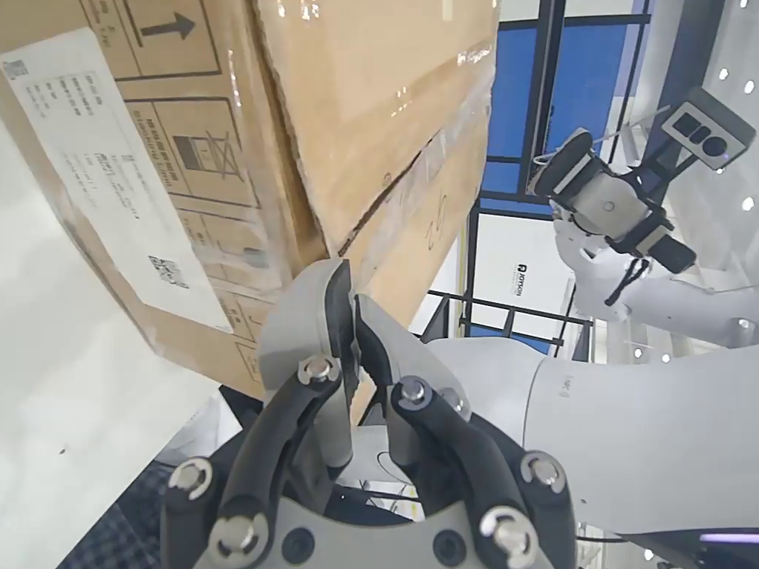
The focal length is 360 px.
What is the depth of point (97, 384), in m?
0.224
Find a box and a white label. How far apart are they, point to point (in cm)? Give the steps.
Box: at (223, 88), depth ≈ 8.9 cm
White label: at (65, 88), depth ≈ 11.5 cm
Difference across the image ≈ 7.1 cm
Depth difference = 11.5 - 8.9 = 2.6 cm
Distance = √(difference across the image² + depth difference²) = √(7.1² + 2.6²) = 7.6 cm
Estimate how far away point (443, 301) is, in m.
1.846
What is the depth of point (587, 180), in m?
0.312
